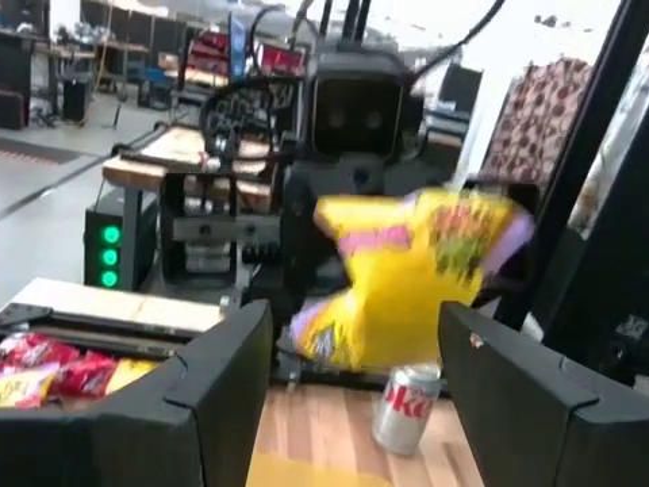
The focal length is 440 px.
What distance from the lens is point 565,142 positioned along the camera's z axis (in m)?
0.58

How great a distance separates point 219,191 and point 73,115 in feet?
19.04

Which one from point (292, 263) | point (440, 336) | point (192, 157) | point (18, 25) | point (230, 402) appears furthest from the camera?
point (18, 25)

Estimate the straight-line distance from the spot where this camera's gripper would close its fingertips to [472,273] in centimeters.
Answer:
3.6

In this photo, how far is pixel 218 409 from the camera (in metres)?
0.06

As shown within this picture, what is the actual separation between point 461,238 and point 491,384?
5.0 centimetres

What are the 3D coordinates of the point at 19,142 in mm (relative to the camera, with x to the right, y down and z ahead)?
(-3141, -1037, 4446)

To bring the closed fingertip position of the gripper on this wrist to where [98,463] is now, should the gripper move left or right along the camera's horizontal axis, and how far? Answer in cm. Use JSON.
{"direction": "left", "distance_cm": 2.8}

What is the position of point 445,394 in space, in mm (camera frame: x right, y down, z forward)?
(197, 246, 712)

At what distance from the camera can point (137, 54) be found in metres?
4.87

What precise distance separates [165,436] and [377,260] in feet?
0.27

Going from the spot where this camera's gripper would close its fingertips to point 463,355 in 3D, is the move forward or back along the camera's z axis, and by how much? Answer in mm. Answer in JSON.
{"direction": "back", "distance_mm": 18}

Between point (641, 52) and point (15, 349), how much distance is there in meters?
0.86

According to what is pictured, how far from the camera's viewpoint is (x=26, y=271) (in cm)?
238.9

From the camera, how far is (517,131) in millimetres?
3590

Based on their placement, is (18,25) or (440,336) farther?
(18,25)

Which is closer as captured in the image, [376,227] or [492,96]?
[376,227]

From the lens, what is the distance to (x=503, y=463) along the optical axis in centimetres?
7.6

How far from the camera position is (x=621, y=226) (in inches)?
79.96

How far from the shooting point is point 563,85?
3.19 metres

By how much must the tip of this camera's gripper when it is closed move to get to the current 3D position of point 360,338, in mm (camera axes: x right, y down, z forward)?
(1, 7, 15)

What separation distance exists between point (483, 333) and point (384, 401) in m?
0.53

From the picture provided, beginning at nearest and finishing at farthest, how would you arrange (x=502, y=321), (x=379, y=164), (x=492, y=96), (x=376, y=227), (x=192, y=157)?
(x=376, y=227) < (x=379, y=164) < (x=502, y=321) < (x=192, y=157) < (x=492, y=96)

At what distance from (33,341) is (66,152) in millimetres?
4679

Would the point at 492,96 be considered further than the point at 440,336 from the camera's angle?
Yes

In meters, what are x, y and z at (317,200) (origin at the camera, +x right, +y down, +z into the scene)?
(-0.003, -0.018, 0.188)

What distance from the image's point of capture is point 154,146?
1.83 meters
